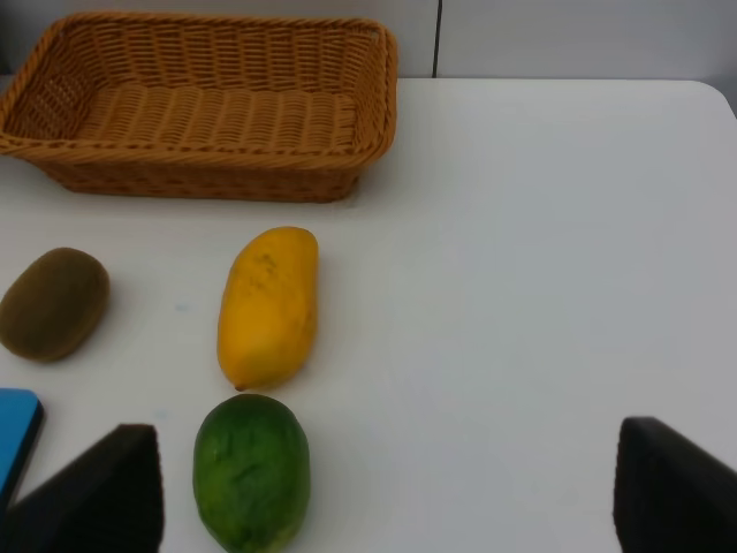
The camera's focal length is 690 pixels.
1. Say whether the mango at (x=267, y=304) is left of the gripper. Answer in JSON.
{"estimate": true}
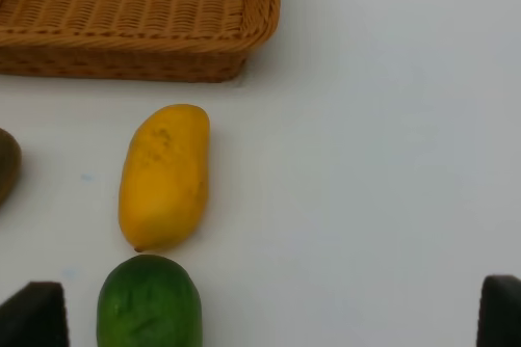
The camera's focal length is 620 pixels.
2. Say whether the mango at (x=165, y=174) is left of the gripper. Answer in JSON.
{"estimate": true}
